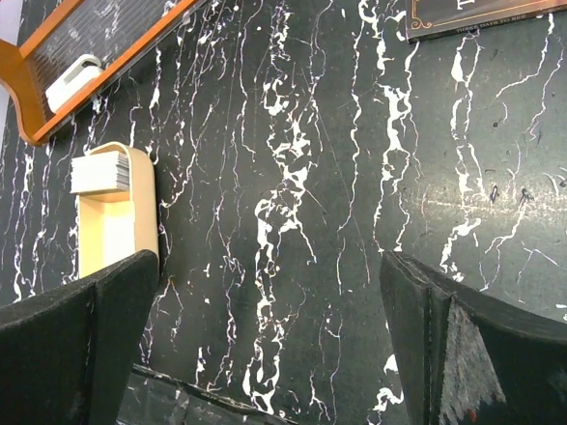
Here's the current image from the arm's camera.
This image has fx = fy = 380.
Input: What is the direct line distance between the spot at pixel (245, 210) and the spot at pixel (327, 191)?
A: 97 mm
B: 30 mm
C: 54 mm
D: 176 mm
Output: A
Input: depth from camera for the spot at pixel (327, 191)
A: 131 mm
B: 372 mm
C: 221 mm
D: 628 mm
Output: B
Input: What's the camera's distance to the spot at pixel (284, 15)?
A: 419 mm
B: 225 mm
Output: A
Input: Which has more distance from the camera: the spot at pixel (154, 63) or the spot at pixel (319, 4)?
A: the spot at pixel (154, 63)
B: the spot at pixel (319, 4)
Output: A
